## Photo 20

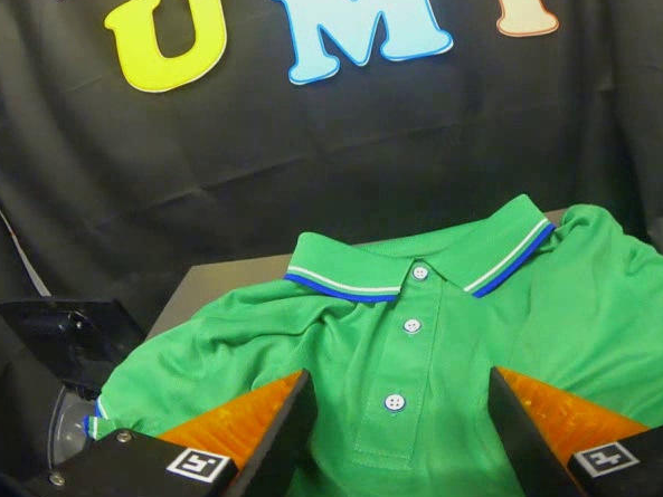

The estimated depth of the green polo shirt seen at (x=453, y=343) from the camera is 18.7 cm.
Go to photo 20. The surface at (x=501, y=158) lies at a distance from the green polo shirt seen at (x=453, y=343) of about 68.0 cm.
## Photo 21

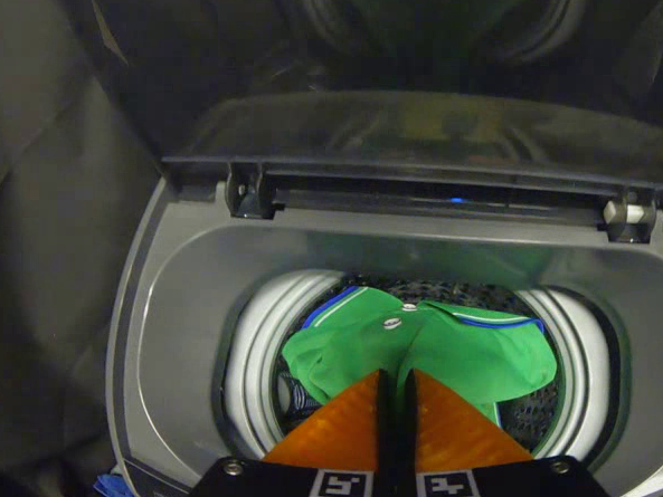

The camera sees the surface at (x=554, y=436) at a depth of 17.4 cm.
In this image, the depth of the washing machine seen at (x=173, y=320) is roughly 22.0 cm.
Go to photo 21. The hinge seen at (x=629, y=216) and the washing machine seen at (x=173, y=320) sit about 28.3 cm from each other.
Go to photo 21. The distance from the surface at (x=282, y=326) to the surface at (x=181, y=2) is 22.6 cm.
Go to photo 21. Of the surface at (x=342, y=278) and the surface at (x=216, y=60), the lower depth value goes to the surface at (x=216, y=60).
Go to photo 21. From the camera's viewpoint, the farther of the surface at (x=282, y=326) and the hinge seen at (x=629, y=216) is the surface at (x=282, y=326).
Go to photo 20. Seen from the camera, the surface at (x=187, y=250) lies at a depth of 87.3 cm.
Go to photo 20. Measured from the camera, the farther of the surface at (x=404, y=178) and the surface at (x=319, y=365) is the surface at (x=404, y=178).
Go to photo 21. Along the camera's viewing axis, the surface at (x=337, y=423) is 10.8 cm out.
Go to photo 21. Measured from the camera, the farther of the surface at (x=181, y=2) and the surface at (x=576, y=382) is the surface at (x=576, y=382).
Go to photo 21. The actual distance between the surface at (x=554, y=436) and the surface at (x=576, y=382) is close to 4.5 cm.
